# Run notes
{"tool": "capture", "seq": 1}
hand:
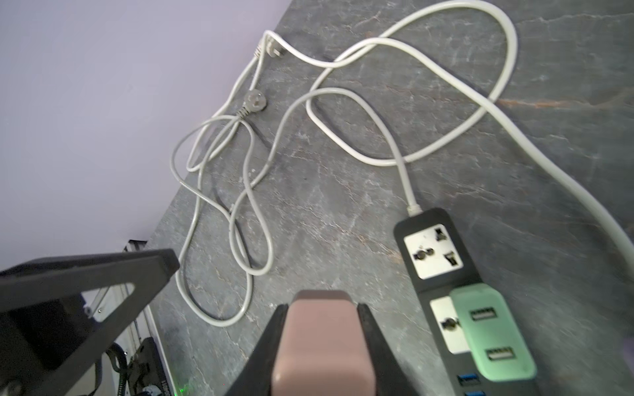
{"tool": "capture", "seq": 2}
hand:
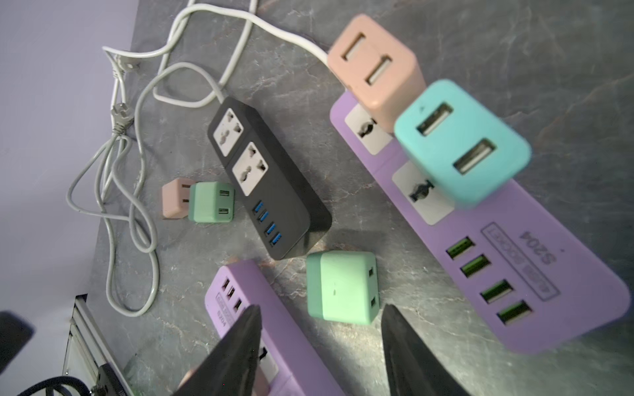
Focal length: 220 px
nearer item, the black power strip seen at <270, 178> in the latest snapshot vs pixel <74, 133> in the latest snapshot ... The black power strip seen at <270, 178> in the latest snapshot.
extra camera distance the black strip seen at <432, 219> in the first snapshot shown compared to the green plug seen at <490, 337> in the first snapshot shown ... 6.9 centimeters.
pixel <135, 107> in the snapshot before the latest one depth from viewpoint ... 40.7 centimeters.
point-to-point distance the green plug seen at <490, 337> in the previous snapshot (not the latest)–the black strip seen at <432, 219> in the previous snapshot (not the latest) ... 8.7 centimeters.
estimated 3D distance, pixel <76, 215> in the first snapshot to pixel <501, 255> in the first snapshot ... 67.1 centimeters.
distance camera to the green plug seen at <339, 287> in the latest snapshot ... 14.7 centimeters.
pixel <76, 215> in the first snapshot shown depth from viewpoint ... 43.2 centimeters.
